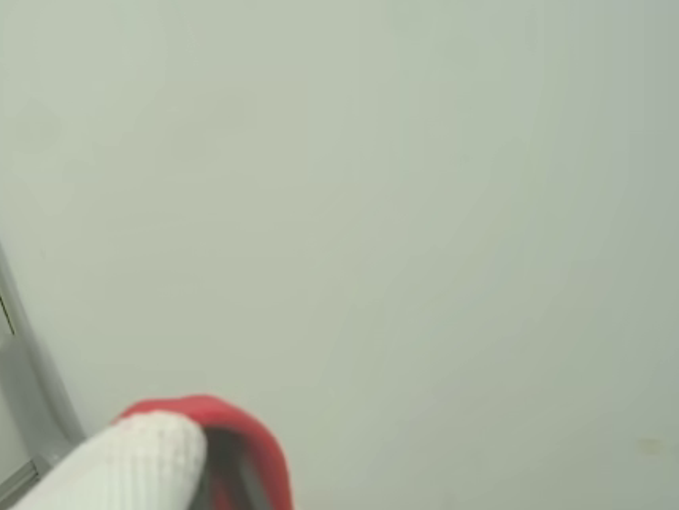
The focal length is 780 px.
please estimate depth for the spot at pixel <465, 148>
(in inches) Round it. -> I'd estimate 21 inches.
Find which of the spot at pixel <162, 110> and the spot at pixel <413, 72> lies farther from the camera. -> The spot at pixel <162, 110> is farther.
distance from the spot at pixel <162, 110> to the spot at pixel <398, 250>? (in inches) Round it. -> Looks like 9 inches.
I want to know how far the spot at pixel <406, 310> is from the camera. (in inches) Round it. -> Roughly 24 inches.
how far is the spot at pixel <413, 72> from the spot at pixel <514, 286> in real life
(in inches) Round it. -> approx 6 inches
